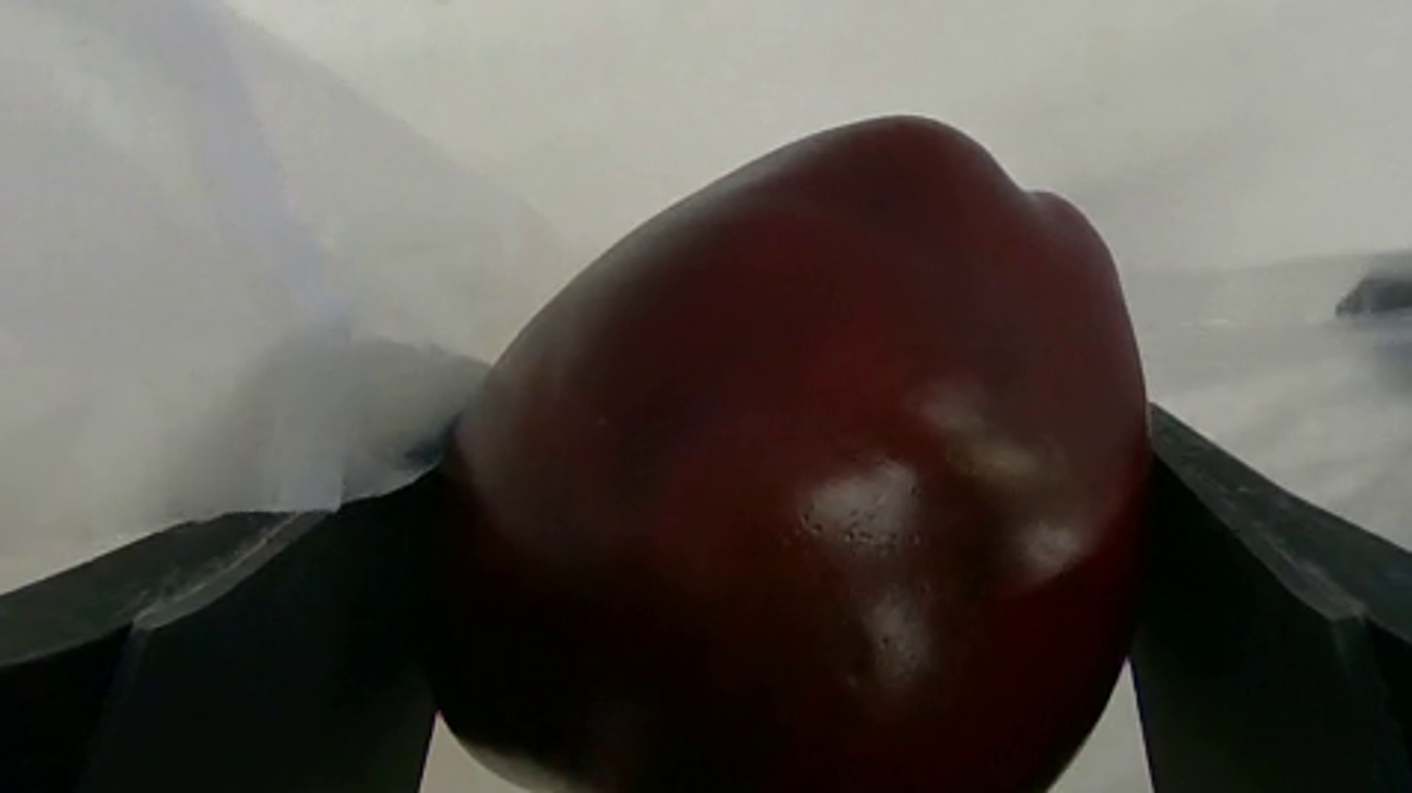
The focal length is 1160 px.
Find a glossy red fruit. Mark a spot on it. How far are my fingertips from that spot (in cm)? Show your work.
Where the fingertips would meet: at (795, 422), depth ≈ 14.9 cm
Glossy red fruit: at (785, 566), depth ≈ 9.5 cm
Forward = object depth - fingertip depth = 9.5 - 14.9 = -5.4 cm
Right of the fingertips ≈ 0.1 cm
Down from the fingertips ≈ 0.6 cm
Straight-line distance = √(forward² + right² + down²) = √((-5.4)² + 0.1² + 0.6²) = 5.4 cm
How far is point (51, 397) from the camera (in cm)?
27.2
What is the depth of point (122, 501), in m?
0.272
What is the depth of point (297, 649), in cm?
9.7
